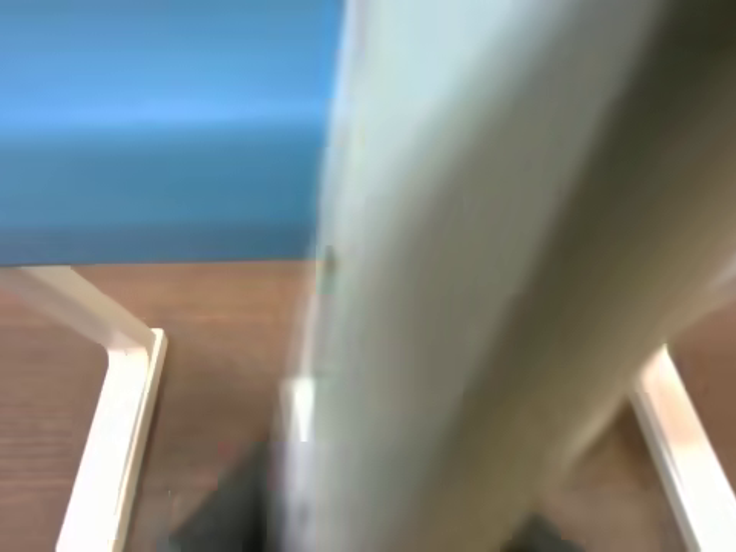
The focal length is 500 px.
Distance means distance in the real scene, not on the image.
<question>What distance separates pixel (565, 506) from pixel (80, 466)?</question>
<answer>about 23.9 centimetres</answer>
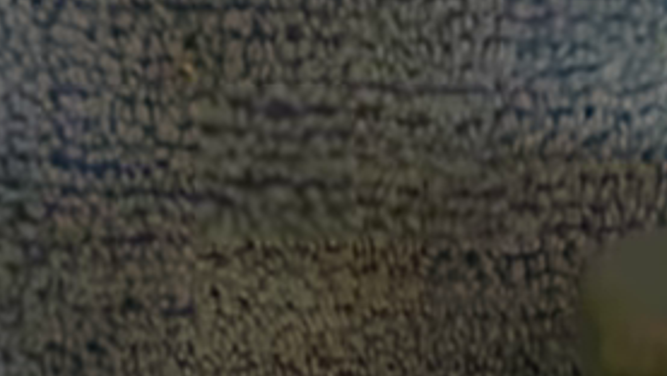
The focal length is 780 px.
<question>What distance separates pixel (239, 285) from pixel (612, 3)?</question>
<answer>about 5.0 centimetres</answer>
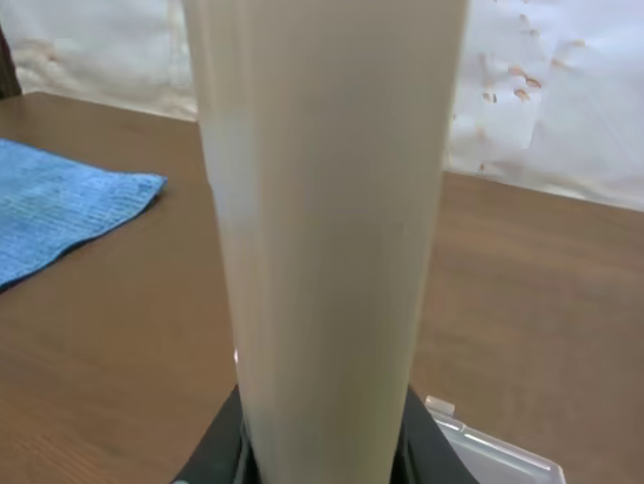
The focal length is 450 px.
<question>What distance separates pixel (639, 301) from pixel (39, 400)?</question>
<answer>about 40.6 centimetres</answer>
